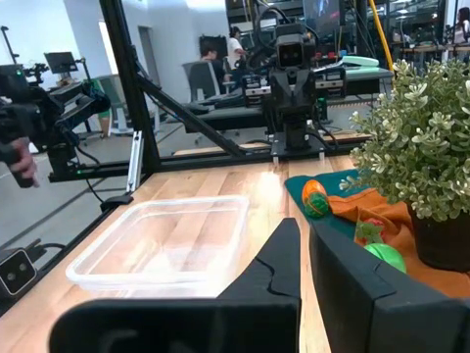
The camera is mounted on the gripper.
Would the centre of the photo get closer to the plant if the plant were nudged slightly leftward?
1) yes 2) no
1)
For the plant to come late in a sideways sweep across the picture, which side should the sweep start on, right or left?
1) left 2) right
1)
